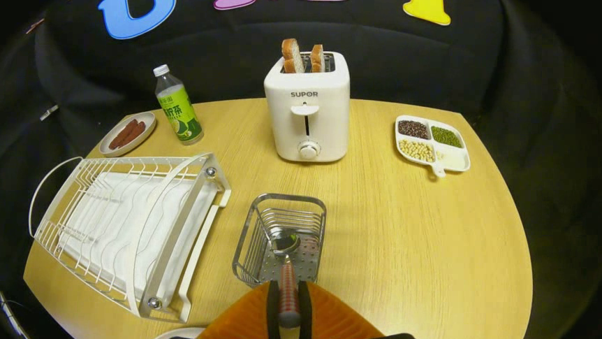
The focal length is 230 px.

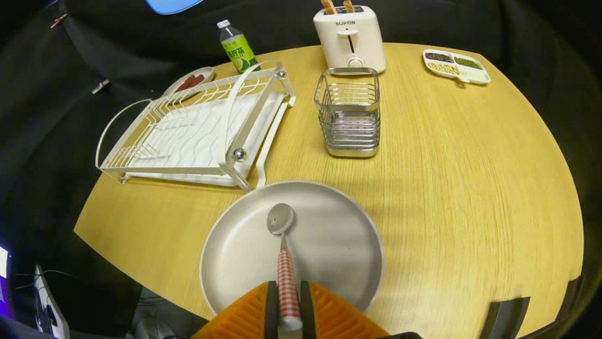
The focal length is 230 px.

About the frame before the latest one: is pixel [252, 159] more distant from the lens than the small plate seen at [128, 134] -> no
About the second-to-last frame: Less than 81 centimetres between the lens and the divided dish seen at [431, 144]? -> yes
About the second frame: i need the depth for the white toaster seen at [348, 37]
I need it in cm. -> approx. 34.2 centimetres
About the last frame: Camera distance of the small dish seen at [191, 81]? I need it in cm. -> approx. 65.5 centimetres
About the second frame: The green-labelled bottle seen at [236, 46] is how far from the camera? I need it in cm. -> approx. 45.4 centimetres
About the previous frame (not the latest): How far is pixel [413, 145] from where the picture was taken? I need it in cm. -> approx. 38.3 centimetres
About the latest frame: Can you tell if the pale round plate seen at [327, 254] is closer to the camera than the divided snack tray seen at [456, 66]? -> yes
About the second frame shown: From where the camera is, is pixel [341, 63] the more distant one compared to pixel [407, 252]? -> yes
